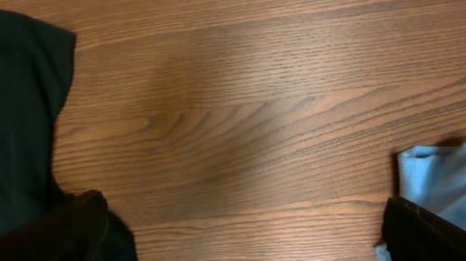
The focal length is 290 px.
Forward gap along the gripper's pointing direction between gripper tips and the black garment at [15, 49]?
23.1 centimeters
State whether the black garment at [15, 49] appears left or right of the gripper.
Left
